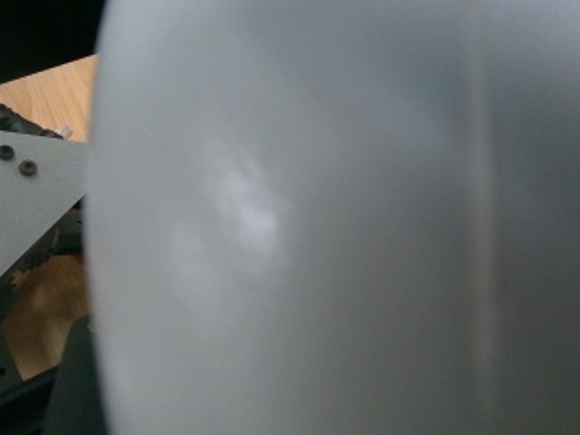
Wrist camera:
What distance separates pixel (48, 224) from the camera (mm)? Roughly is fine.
135 millimeters

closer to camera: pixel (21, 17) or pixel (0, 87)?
Pixel (0, 87)

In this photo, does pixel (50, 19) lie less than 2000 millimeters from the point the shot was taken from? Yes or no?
Yes

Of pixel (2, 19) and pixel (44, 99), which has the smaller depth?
Pixel (44, 99)

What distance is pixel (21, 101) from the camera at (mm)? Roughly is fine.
362 millimeters

